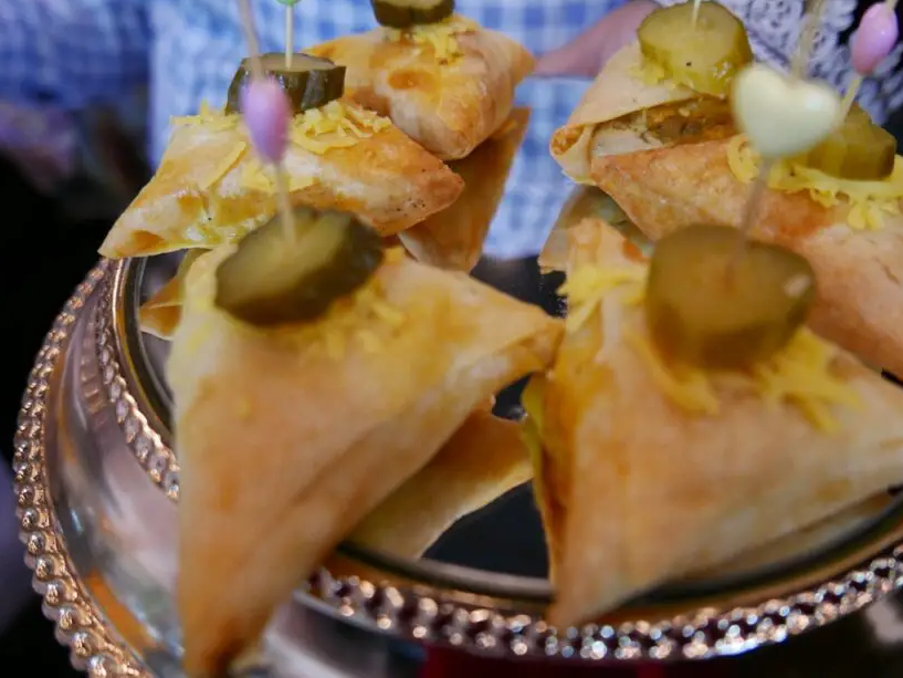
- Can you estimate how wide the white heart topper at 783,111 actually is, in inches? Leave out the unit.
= 0.8
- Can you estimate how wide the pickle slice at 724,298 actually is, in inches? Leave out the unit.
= 1.3
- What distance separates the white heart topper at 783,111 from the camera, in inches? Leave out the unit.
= 9.3
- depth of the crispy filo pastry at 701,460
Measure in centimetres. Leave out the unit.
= 25.9
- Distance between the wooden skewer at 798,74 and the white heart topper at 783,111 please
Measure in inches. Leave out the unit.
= 1.1
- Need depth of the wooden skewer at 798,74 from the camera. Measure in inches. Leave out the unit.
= 10.2
